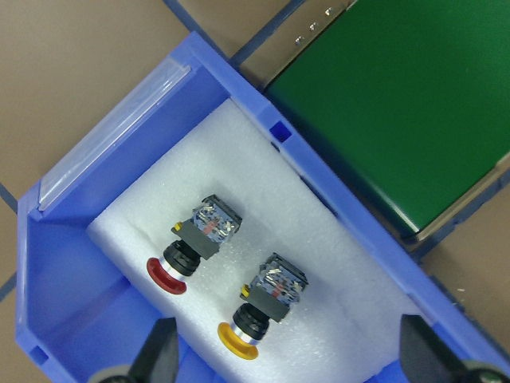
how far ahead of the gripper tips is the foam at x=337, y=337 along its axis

Around 5.7 inches forward.

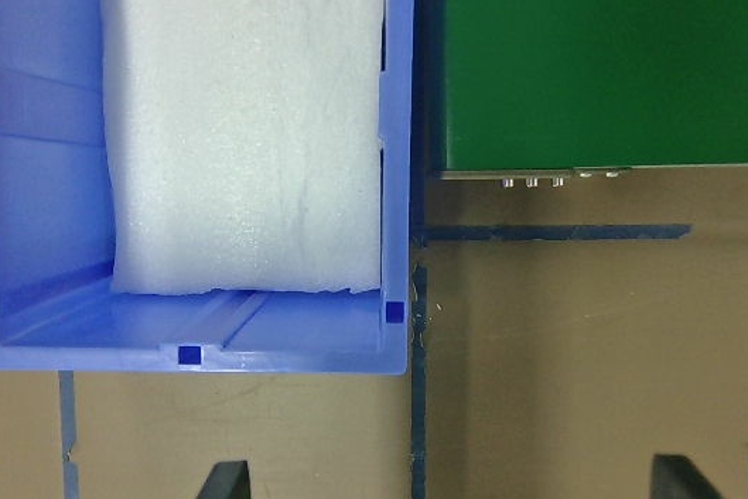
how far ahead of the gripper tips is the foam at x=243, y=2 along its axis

Around 10.0 inches forward.

